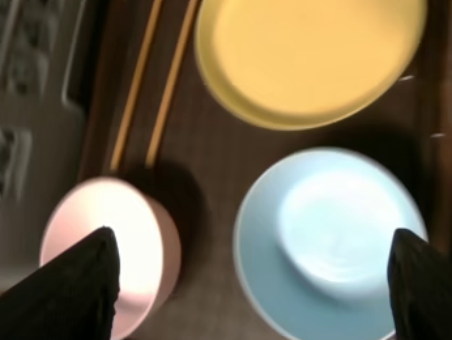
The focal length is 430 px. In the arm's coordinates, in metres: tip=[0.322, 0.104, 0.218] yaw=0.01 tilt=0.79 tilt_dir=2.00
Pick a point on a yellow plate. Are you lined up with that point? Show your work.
Yellow plate: pixel (311, 18)
Where the gripper would land if lowered straight down: (374, 243)
Gap right in the image ≈ -0.036 m
Gap up in the image ≈ 0.176 m
Image right, in the arm's axes = (cos(yaw), sin(yaw)) = (cos(0.01), sin(0.01)) = (1.000, 0.010)
Image up, in the arm's axes = (-sin(yaw), cos(yaw)) = (-0.010, 1.000)
Move = gap right × image right + gap up × image up = -0.036 × (1.000, 0.010) + 0.176 × (-0.010, 1.000) = (-0.038, 0.176) m
New position = tip + move = (0.322, 0.104) + (-0.038, 0.176) = (0.284, 0.280) m
Distance to move = √((-0.038)² + 0.176²) = 0.180 m
Lined up (within 0.02 m)? 0.180 ≥ 0.02, so no
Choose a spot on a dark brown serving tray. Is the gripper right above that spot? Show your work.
Dark brown serving tray: pixel (218, 151)
Where the gripper would land if lowered straight down: (374, 243)
Gap right in the image ≈ -0.121 m
Gap up in the image ≈ 0.072 m
Image right, in the arm's axes = (cos(yaw), sin(yaw)) = (cos(0.01), sin(0.01)) = (1.000, 0.010)
Image up, in the arm's axes = (-sin(yaw), cos(yaw)) = (-0.010, 1.000)
Move = gap right × image right + gap up × image up = -0.121 × (1.000, 0.010) + 0.072 × (-0.010, 1.000) = (-0.122, 0.071) m
New position = tip + move = (0.322, 0.104) + (-0.122, 0.071) = (0.200, 0.175) m
Distance to move = √((-0.122)² + 0.071²) = 0.141 m
Lined up (within 0.02 m)? 0.141 ≥ 0.02, so no
